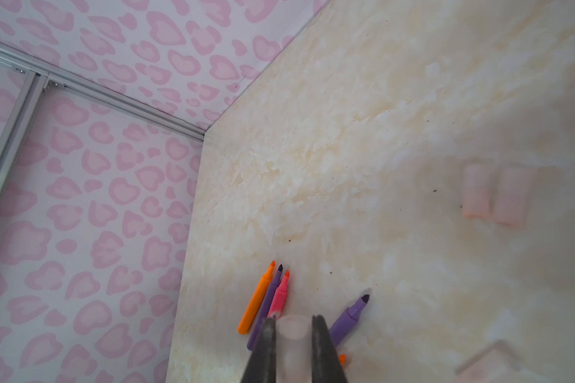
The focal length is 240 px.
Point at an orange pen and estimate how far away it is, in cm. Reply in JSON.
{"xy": [254, 304], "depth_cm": 34.6}
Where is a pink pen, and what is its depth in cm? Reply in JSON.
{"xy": [280, 294], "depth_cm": 30.7}
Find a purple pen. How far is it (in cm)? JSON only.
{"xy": [349, 317], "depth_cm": 22.5}
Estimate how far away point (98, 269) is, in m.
0.60
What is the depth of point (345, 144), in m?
0.29
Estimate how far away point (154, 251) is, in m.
0.68
